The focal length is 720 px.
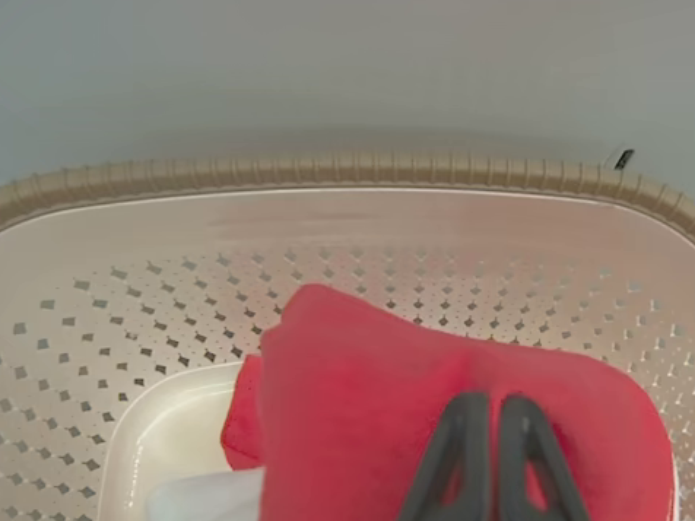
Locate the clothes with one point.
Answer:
[345, 400]

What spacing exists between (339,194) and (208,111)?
7.0cm

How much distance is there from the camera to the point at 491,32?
225 mm

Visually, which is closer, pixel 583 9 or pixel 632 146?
pixel 583 9

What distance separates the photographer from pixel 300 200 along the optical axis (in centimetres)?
24.0

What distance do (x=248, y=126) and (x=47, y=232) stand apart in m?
0.08

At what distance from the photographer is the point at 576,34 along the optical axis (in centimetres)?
22.2

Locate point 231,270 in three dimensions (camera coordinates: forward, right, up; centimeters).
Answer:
(27.7, -4.1, -0.5)

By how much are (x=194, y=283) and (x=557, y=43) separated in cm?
15.7

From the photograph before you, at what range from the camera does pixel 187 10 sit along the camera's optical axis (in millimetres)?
228

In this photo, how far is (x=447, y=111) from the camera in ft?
0.88

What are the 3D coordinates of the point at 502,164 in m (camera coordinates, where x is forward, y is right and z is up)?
(0.225, 0.049, 0.030)

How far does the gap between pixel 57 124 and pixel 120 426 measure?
0.13 m

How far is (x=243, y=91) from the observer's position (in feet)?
0.87

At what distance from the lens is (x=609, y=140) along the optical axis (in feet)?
0.92

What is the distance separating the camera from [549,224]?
0.24m

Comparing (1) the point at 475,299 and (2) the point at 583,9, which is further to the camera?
(1) the point at 475,299

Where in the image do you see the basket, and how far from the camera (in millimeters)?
(301, 177), 233 millimeters
